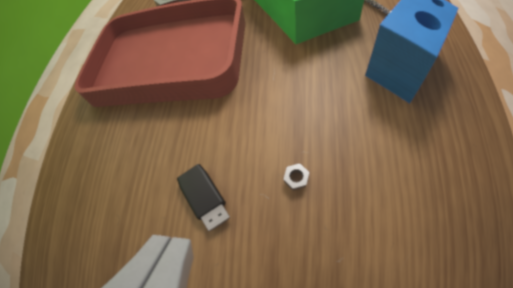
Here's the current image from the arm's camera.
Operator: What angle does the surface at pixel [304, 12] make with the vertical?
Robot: Around 0°
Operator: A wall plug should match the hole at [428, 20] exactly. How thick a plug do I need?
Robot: Around 1.9 centimeters
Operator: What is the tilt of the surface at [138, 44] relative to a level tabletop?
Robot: Around 0°
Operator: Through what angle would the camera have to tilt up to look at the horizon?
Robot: Around 64°
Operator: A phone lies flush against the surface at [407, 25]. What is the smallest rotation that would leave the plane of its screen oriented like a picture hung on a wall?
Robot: Around 90°
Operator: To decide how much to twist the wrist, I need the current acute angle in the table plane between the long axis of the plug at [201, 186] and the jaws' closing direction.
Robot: Around 54°
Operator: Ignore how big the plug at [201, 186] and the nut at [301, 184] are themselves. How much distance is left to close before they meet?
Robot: Around 3.5 centimeters
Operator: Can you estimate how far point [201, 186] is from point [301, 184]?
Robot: Around 5.7 centimeters
